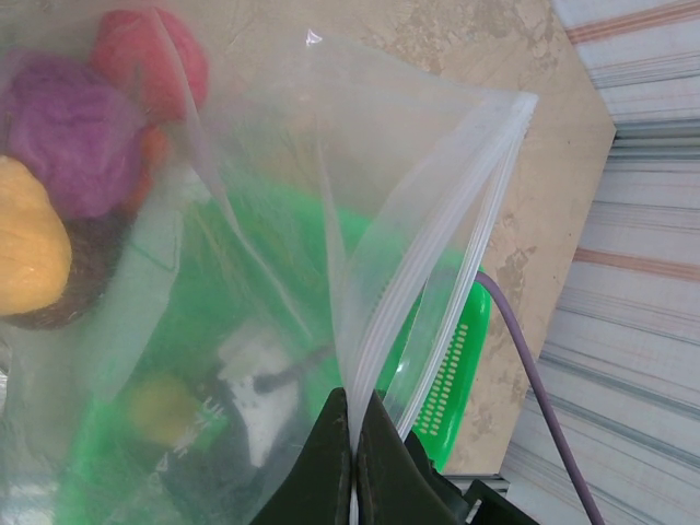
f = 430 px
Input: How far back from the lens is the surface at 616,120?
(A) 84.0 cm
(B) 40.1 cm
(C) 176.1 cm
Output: (A)
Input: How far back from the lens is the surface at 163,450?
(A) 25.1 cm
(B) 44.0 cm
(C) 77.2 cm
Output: (A)
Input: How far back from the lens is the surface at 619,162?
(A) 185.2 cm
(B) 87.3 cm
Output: (B)
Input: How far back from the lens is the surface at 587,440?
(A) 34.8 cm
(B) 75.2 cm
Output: (B)
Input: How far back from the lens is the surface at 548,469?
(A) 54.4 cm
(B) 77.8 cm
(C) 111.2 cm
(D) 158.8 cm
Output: (B)
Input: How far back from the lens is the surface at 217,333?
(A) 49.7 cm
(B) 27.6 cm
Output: (B)
